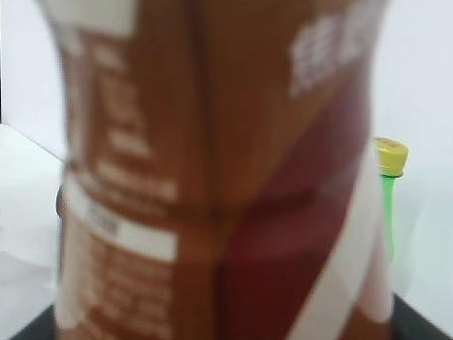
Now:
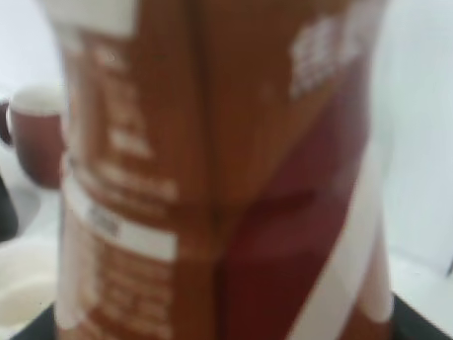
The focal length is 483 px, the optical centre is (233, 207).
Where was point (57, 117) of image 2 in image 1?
hidden
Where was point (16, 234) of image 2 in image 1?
hidden
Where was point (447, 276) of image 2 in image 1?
out of view
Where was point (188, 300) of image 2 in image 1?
moved
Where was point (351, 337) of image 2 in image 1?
on the gripper
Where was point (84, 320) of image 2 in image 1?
on the gripper
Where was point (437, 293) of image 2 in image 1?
out of view
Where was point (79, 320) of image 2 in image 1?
on the gripper
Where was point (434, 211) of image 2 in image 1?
out of view
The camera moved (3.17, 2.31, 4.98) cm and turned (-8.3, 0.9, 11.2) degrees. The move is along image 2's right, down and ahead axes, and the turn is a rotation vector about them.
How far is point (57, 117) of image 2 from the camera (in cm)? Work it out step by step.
Match in image 1: hidden, so can't triangulate
Depth ≈ 51.9 cm
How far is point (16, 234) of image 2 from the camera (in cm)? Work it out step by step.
Match in image 1: hidden, so can't triangulate
Depth ≈ 48.4 cm
